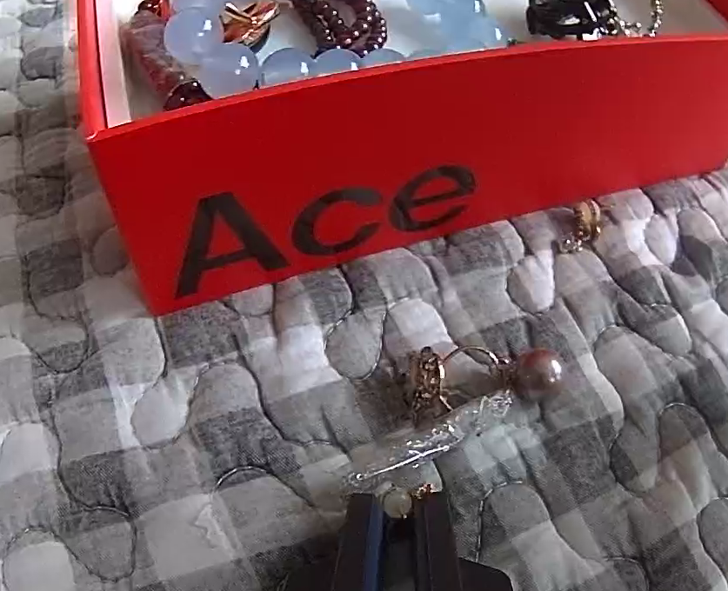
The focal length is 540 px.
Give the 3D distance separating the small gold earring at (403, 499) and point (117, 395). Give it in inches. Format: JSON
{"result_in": 2.6}

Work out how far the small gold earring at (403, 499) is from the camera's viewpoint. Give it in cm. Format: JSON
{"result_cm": 12.0}

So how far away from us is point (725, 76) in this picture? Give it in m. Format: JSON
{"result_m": 0.141}

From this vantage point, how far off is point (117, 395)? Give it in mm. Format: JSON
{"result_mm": 131}

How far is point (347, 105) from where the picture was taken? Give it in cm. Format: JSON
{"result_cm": 11.3}

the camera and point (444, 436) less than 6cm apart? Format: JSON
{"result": false}

